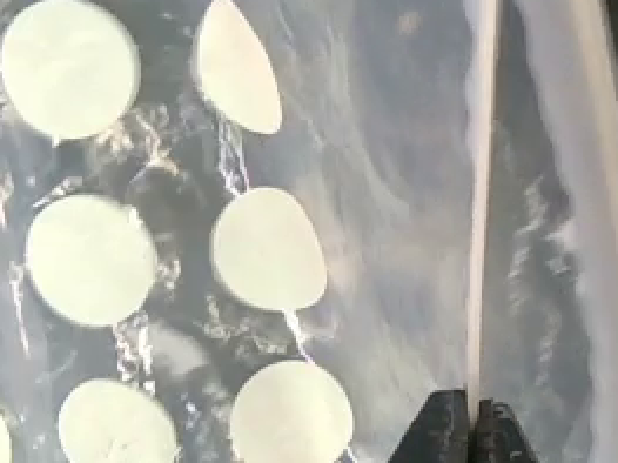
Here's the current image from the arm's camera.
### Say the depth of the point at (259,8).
Approx. 25.6 centimeters

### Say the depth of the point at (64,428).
Approx. 29.1 centimeters

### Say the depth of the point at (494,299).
Approx. 25.1 centimeters

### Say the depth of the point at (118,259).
Approx. 27.8 centimeters

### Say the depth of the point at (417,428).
Approx. 12.9 centimeters

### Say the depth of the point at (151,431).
Approx. 28.0 centimeters

